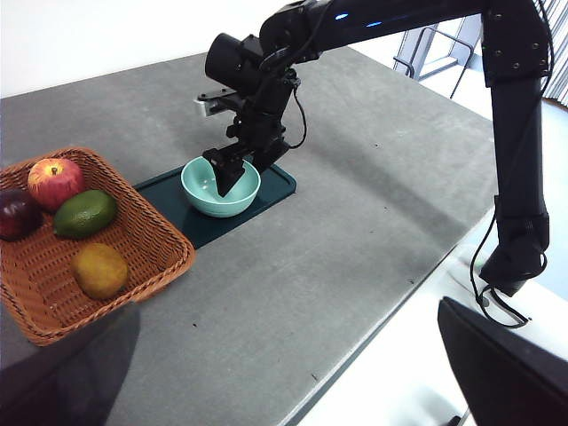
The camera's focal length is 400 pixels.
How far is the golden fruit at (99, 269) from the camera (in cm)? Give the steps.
Actual size ≈ 6.8 cm
Edges: (79, 250), (120, 290)
Apparent size = √((120 − 79)² + (290 − 250)²) = 57 px
Depth = focal length × actual size ÷ apparent size = 400 × 6.8 ÷ 57 = 47.7 cm
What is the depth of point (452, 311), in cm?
11.3
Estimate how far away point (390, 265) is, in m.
0.627
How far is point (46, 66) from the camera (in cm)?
80.6
